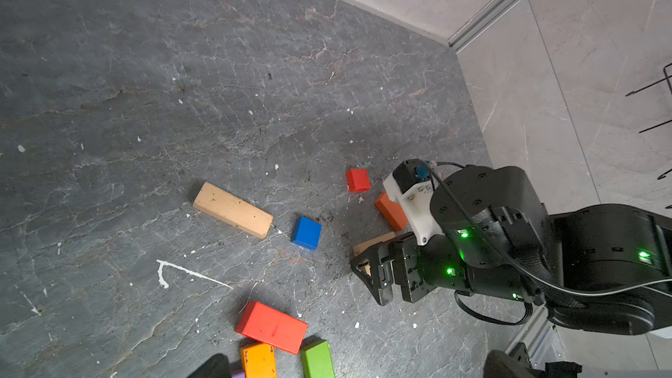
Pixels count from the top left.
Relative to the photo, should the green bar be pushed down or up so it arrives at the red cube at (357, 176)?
up
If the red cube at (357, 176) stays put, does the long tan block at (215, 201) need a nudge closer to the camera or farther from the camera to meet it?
farther
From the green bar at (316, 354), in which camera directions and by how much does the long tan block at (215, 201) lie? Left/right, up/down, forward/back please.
9.8 cm to the left, then 15.8 cm up, then 2.6 cm back
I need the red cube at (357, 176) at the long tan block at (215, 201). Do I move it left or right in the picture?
left
